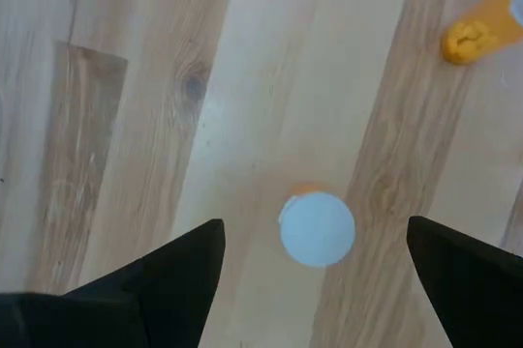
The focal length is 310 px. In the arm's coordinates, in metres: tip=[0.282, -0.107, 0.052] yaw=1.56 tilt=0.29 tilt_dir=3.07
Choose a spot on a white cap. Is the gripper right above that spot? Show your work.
White cap: pixel (316, 218)
Going straight down, the gripper lands at: (314, 231)
Error right in the picture: about 0.000 m
Error up in the picture: about 0.005 m
Picture right, in the arm's axes = (cos(yaw), sin(yaw)) = (cos(1.56), sin(1.56)) = (0.011, 1.000)
Picture up, in the arm's axes = (-sin(yaw), cos(yaw)) = (-1.000, 0.011)
Move = error right * picture right + error up * picture up = 0.000 * (0.011, 1.000) + 0.005 * (-1.000, 0.011) = (-0.005, 0.000) m
Goal = tip + move = (0.282, -0.107) + (-0.005, 0.000) = (0.277, -0.107) m
Distance to move = sqrt((-0.005)^2 + 0.000^2) = 0.005 m
Lined up (within 0.02 m)? 0.005 < 0.02, so yes
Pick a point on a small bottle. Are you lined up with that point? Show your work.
Small bottle: pixel (501, 22)
Going straight down, the gripper lands at: (314, 231)
Error right in the picture: about 0.074 m
Error up in the picture: about 0.079 m
Picture right, in the arm's axes = (cos(yaw), sin(yaw)) = (cos(1.56), sin(1.56)) = (0.011, 1.000)
Picture up, in the arm's axes = (-sin(yaw), cos(yaw)) = (-1.000, 0.011)
Move = error right * picture right + error up * picture up = 0.074 * (0.011, 1.000) + 0.079 * (-1.000, 0.011) = (-0.078, 0.075) m
Goal = tip + move = (0.282, -0.107) + (-0.078, 0.075) = (0.204, -0.032) m
Distance to move = sqrt((-0.078)^2 + 0.075^2) = 0.108 m
Lined up (within 0.02 m)? 0.108 >= 0.02, so no
